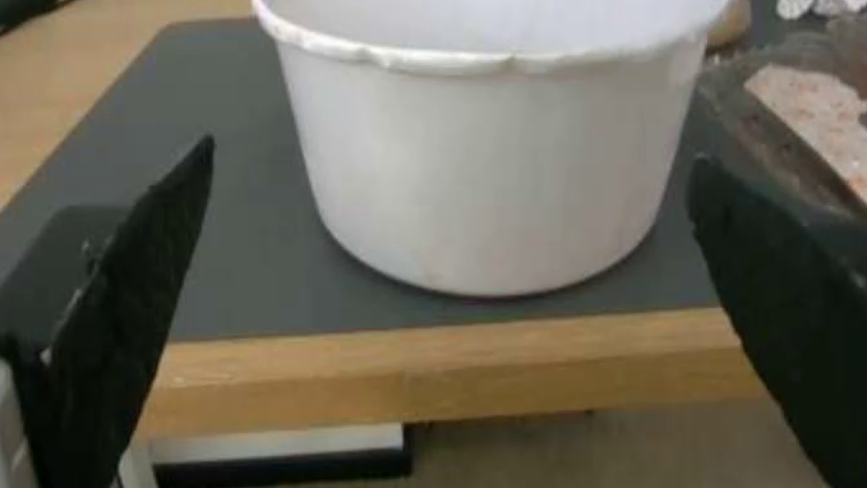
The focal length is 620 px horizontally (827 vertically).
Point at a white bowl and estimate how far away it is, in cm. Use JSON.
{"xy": [492, 68], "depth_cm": 22.6}
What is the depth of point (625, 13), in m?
0.347
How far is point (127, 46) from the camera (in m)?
0.588
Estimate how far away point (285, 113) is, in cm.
44.5
